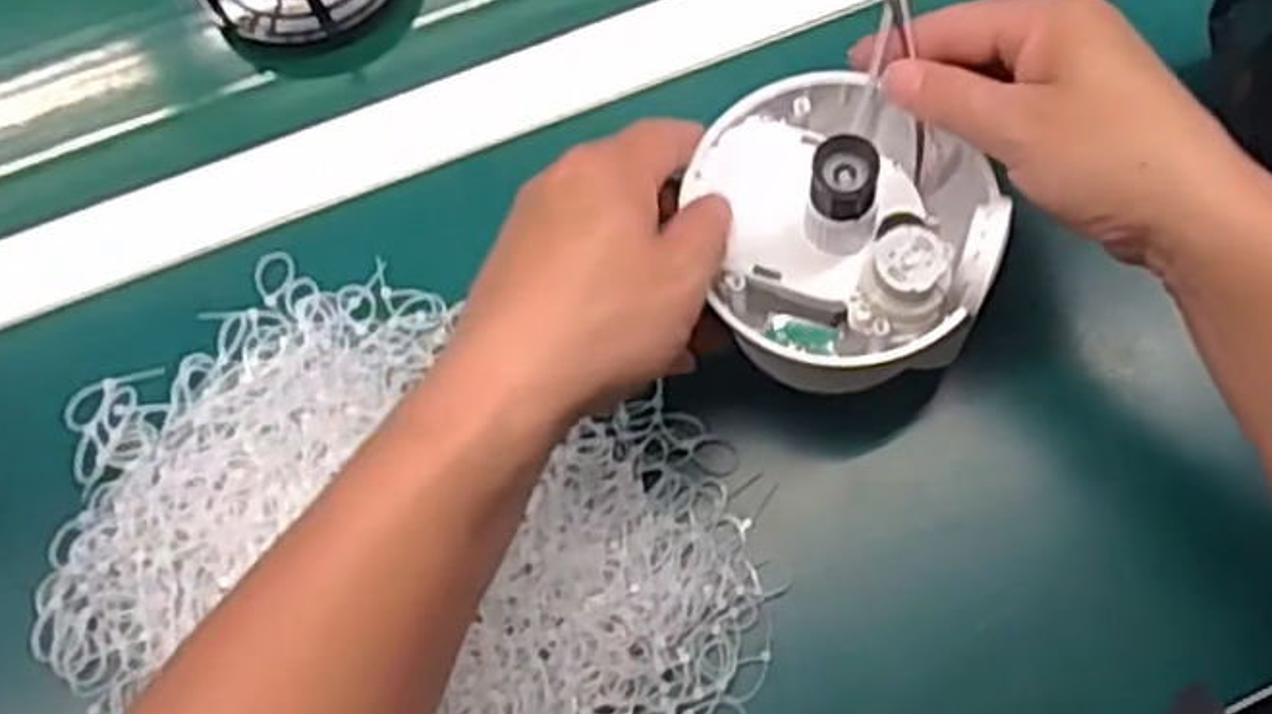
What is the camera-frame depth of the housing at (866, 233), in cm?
42.4
